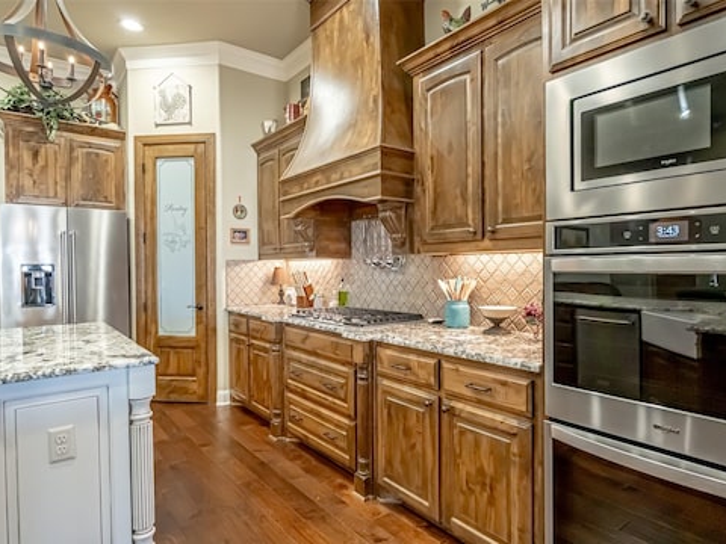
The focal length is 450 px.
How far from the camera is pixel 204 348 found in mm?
4599

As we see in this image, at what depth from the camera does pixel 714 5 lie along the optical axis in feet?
4.06

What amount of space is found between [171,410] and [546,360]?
151 inches

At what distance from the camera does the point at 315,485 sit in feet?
9.37

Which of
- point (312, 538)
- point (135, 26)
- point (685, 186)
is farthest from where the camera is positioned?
point (135, 26)

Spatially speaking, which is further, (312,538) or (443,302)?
(443,302)

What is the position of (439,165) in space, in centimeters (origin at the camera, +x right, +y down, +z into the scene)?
(45, -62, 260)

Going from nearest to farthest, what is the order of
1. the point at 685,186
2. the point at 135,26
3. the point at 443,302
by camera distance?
the point at 685,186 → the point at 443,302 → the point at 135,26

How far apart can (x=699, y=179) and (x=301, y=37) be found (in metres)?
3.98

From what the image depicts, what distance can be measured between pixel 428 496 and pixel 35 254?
4.11 metres

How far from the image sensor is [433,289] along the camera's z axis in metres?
3.15

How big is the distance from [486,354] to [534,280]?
2.36 ft

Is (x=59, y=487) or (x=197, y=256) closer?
(x=59, y=487)

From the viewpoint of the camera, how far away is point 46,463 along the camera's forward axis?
184 centimetres

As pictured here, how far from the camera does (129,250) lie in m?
4.72

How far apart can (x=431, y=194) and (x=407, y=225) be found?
292 mm

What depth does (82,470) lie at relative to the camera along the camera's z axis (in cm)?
191

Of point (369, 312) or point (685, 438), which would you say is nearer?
point (685, 438)

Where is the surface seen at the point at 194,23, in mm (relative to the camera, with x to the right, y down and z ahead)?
(-1510, -2239, 4128)

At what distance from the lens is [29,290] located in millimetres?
4277

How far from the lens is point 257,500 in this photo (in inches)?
106

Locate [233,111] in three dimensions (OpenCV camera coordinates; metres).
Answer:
(-1.32, -1.65, 4.70)

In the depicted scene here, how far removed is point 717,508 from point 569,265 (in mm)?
826
